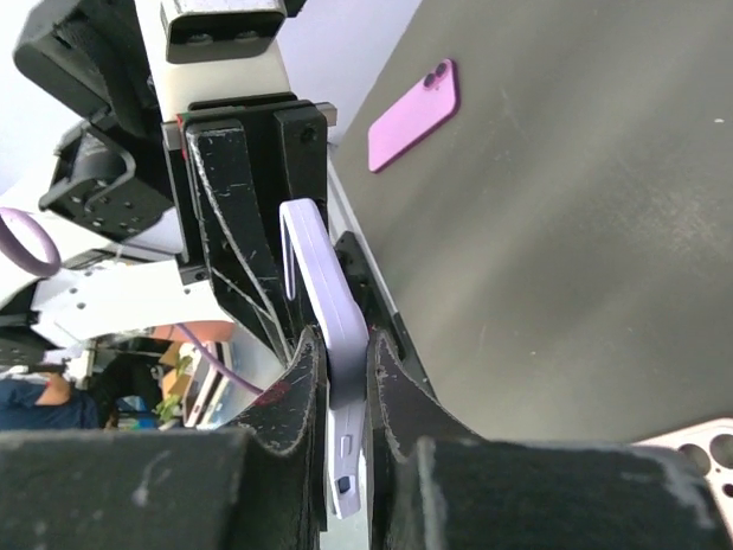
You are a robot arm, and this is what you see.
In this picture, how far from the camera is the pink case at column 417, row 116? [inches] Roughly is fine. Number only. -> 20
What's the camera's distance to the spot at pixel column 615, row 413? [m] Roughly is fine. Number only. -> 0.29
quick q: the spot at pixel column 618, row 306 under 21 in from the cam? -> yep
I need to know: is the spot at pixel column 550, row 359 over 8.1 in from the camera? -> yep
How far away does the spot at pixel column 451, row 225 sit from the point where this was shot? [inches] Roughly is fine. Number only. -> 17
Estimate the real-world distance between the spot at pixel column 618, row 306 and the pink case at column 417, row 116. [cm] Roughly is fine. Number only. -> 31
